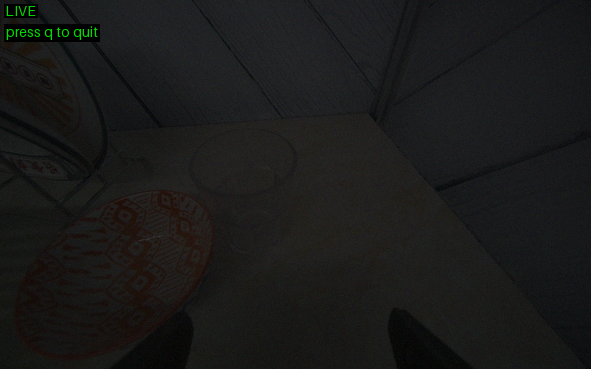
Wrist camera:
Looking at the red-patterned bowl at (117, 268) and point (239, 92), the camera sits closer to the red-patterned bowl at (117, 268).
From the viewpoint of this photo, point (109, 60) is 0.312 metres away.
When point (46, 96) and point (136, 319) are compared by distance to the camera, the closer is point (136, 319).
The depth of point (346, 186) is 0.270 metres.
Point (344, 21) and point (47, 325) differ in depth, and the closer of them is point (47, 325).
